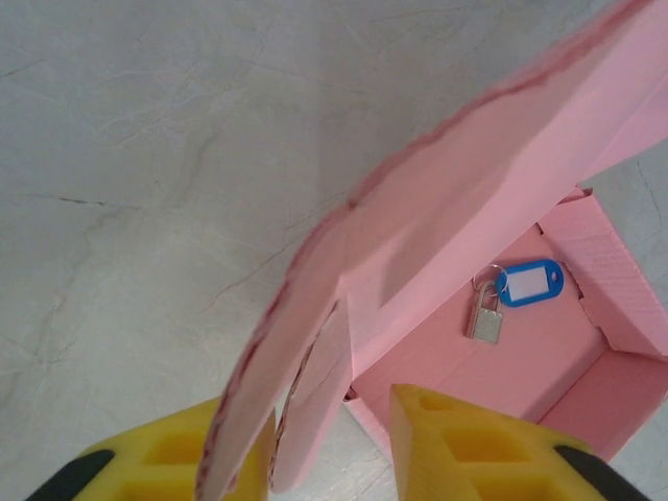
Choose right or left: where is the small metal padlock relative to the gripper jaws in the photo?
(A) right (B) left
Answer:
A
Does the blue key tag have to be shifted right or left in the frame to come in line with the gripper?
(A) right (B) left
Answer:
B
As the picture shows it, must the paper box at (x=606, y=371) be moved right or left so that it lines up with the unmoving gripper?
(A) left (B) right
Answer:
A
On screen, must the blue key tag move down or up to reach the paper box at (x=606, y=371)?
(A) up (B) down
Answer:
B
